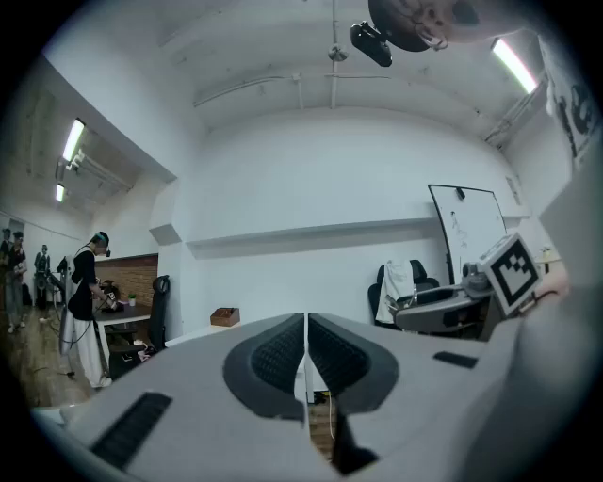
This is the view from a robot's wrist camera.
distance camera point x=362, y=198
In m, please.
About 1.032 m
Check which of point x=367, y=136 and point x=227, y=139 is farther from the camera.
Point x=227, y=139
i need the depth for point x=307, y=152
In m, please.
About 1.183 m
